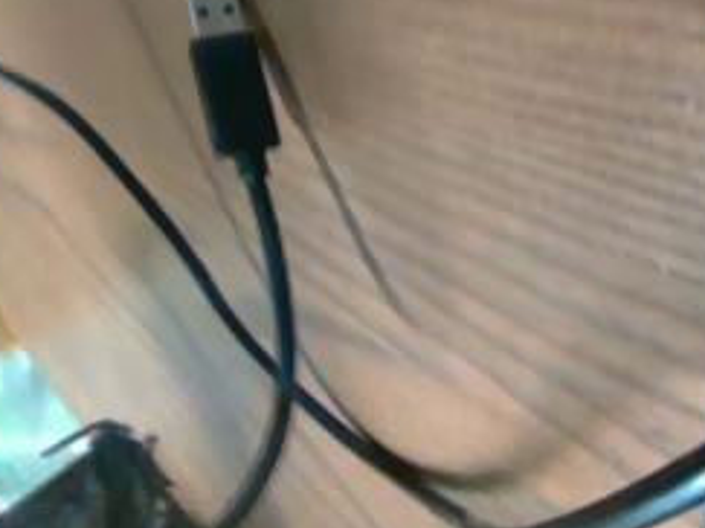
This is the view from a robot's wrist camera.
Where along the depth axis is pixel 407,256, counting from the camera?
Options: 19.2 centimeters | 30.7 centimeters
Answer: 19.2 centimeters
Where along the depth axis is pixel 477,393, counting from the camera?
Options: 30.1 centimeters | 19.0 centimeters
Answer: 19.0 centimeters
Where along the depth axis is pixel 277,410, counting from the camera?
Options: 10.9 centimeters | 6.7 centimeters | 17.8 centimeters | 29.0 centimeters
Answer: 29.0 centimeters
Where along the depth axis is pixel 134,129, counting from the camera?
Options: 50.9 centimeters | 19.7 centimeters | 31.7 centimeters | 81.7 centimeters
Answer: 31.7 centimeters
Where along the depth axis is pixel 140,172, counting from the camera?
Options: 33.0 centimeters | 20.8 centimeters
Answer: 33.0 centimeters
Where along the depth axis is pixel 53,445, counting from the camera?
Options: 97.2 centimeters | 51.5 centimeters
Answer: 97.2 centimeters
